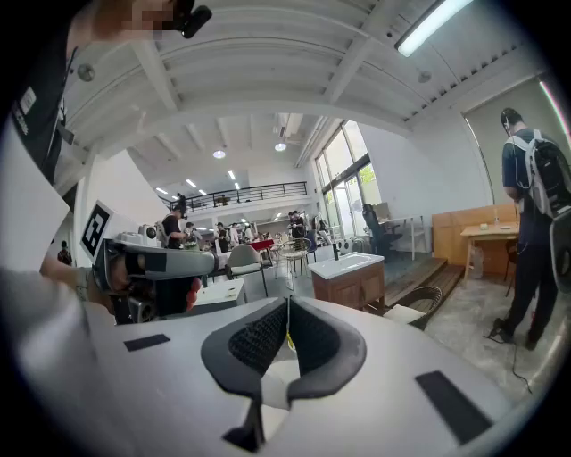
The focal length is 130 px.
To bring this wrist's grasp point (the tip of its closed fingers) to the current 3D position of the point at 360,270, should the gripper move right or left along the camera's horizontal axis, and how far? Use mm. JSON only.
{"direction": "right", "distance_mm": 597}

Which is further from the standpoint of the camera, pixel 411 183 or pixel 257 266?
pixel 411 183

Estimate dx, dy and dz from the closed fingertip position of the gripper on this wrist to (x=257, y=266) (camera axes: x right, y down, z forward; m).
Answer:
(-0.502, 0.465, 1.853)

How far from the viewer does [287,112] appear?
146.3 centimetres

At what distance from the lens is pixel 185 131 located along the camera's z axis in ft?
12.527

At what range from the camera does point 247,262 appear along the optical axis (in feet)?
5.535

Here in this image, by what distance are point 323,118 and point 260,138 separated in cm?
302.3

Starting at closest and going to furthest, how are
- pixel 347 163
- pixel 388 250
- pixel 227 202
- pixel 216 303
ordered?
pixel 216 303, pixel 388 250, pixel 347 163, pixel 227 202

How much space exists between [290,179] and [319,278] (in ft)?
20.539

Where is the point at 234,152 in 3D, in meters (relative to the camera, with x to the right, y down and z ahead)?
(-2.769, -3.873, 5.706)

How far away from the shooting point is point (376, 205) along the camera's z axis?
2893 millimetres

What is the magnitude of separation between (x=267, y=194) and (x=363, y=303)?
6.154 m

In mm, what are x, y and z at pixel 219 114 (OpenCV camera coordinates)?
(-885, -1456, 1244)

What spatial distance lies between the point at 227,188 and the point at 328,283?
21.491ft

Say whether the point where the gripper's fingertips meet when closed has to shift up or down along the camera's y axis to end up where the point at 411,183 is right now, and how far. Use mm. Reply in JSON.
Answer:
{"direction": "up", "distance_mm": 1100}

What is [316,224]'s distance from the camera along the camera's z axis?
6393 millimetres

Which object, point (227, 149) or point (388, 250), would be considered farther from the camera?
point (227, 149)

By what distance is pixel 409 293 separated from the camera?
123.0 cm

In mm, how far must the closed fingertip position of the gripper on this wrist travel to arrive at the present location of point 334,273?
1006

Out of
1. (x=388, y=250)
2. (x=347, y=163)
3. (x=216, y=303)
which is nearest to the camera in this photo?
(x=216, y=303)

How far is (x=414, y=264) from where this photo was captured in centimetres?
183.4

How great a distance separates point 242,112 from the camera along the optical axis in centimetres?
130.9

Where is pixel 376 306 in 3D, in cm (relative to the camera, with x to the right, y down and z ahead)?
(94.4, 83.2, 124.8)

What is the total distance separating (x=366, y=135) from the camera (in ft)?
10.158

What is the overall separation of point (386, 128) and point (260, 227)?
562.0 cm

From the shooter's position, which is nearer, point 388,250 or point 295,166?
point 388,250

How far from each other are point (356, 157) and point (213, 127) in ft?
18.386
